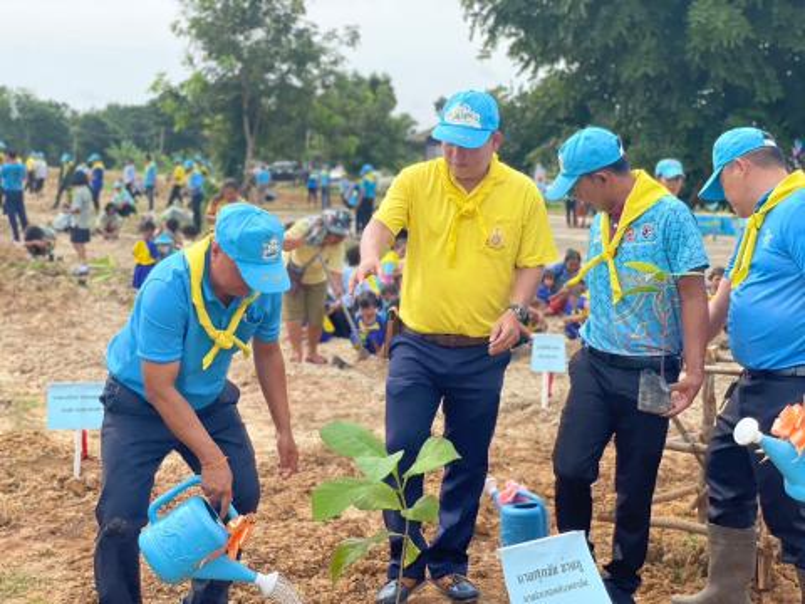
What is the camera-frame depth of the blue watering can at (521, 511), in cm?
373.8
